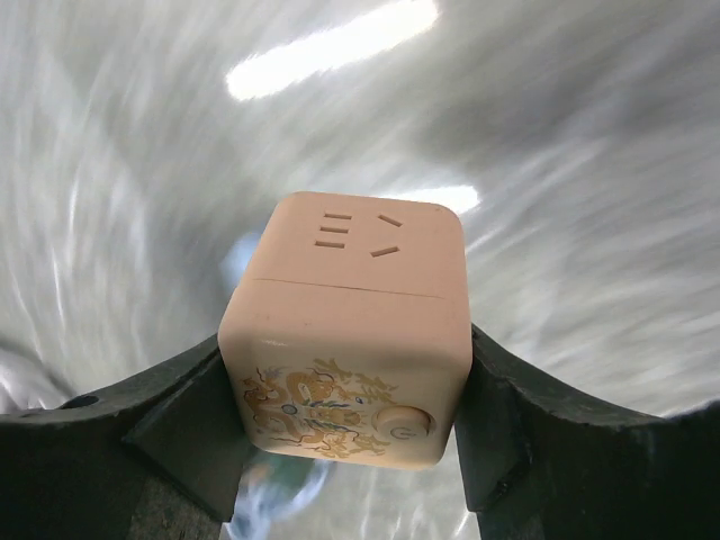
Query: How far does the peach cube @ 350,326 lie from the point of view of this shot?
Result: roughly 9.8 centimeters
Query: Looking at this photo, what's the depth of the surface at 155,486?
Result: roughly 7.6 centimeters
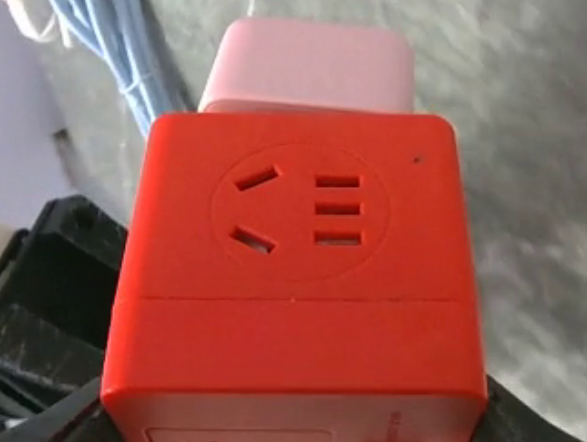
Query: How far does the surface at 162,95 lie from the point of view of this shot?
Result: roughly 41.2 centimeters
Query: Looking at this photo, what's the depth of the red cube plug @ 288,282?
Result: roughly 11.4 centimeters
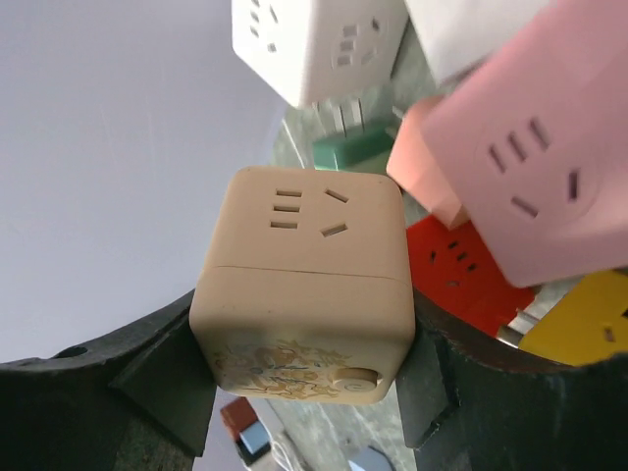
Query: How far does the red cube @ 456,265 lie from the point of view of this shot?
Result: roughly 16.8 centimeters
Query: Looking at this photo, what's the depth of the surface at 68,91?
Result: roughly 18.5 centimeters
